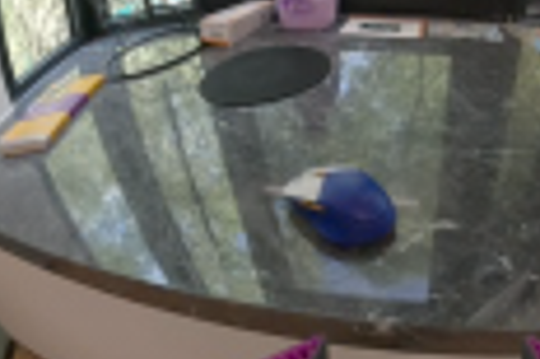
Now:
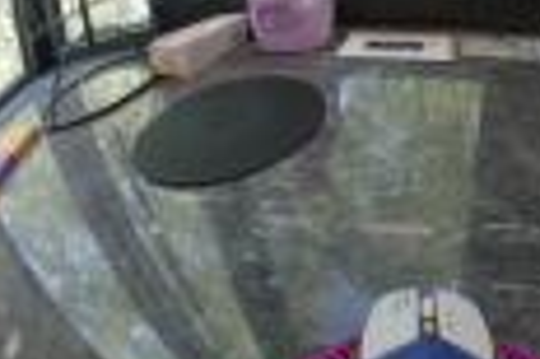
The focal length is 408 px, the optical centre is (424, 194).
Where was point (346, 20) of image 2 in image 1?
[347, 8]
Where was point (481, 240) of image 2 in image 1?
[412, 130]
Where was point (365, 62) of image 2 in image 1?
[358, 39]
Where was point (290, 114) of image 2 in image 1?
[307, 68]
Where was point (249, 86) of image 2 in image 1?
[277, 51]
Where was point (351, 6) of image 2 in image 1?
out of view
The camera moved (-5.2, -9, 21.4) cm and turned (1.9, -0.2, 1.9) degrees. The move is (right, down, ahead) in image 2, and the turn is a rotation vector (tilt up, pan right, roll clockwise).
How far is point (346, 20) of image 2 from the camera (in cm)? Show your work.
Same point in image 1: (347, 8)
Lens distortion: too large to triangulate
Depth ≈ 61.3 cm
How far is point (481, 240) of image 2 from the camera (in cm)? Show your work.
Same point in image 1: (412, 130)
Lens distortion: small
Corrected for the turn = (412, 130) rotated by (-1.9, 0.2, -1.9) degrees = (412, 144)
Shift in y = 144 - 240 = -96 px
Pixels from centre = 144 - 194 = -50 px
Depth = (focal length · move down - pixels from centre · move ahead) / shift = (408 · (-9) - (-50) · 21.4) / (-96) = (-3672 - (-1070)) / (-96) = -2602 / (-96) = 27.1 cm
